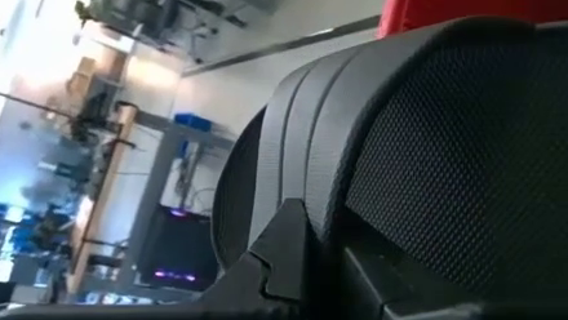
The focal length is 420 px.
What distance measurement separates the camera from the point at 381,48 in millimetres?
106

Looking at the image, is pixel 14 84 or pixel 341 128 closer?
pixel 341 128

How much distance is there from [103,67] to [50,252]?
1.955 m

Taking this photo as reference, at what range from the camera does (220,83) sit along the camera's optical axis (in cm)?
401.2

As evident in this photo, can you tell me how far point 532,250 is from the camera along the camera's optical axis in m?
0.112

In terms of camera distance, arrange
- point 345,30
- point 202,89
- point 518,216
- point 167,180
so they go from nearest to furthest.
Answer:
1. point 518,216
2. point 345,30
3. point 167,180
4. point 202,89

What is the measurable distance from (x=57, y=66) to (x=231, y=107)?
1.729 meters

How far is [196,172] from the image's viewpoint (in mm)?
3425

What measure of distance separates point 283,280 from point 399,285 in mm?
17

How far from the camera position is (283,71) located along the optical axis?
2978 mm

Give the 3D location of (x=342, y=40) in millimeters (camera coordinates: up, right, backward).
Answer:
(707, 346, -2455)

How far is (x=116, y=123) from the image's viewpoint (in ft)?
9.013

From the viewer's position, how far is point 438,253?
116mm

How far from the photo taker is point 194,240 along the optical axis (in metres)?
2.827

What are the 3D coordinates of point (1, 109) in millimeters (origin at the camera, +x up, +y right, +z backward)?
(436, -2409, -3516)

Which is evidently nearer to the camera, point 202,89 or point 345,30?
point 345,30

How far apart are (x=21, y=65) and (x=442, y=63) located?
4353 mm

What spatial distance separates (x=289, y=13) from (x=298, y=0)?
0.399 ft

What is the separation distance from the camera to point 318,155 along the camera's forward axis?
0.326ft

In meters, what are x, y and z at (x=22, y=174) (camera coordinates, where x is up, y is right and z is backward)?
(-0.124, -2.205, -3.493)

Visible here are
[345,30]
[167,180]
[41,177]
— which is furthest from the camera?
[41,177]

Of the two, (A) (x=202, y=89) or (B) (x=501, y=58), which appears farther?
(A) (x=202, y=89)

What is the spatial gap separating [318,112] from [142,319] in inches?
3.15
